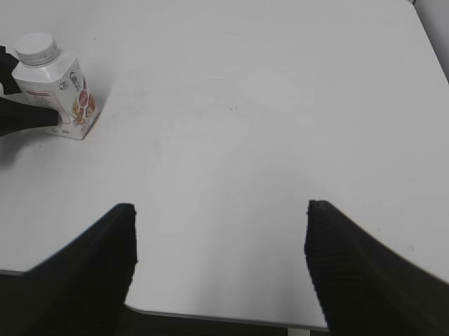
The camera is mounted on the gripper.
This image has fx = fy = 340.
lateral correction for the bottle: left 18 cm
